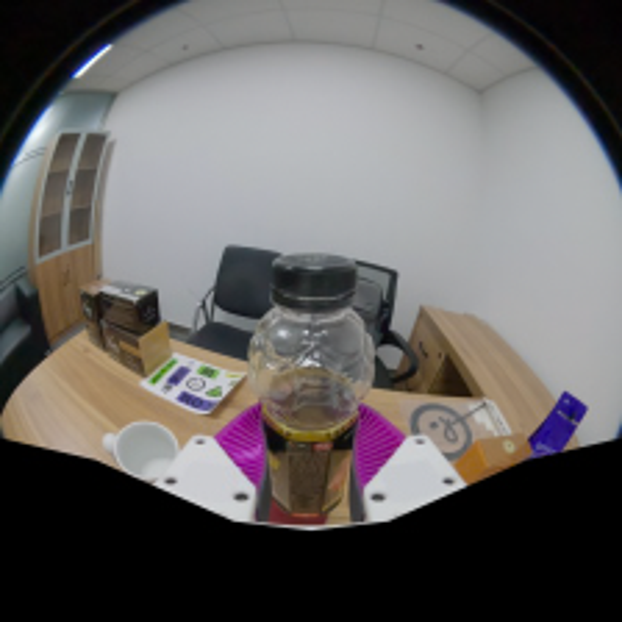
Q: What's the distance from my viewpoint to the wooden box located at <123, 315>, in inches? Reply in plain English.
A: From where the picture was taken, the wooden box located at <123, 315> is about 13.9 in away.
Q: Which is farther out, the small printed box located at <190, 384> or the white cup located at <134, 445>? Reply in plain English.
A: In terms of distance to the camera, between the small printed box located at <190, 384> and the white cup located at <134, 445> the larger belongs to the small printed box.
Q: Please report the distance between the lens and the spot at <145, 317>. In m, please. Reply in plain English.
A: The depth of the spot at <145, 317> is 0.376 m.
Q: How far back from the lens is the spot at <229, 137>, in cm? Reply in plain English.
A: The distance between the lens and the spot at <229, 137> is 125.7 cm.
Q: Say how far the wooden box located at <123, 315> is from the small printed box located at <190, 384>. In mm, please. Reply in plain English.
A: The vector from the wooden box located at <123, 315> to the small printed box located at <190, 384> has a length of 192 mm.
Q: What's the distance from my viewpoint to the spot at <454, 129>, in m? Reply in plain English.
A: The spot at <454, 129> has a depth from the camera of 1.089 m.
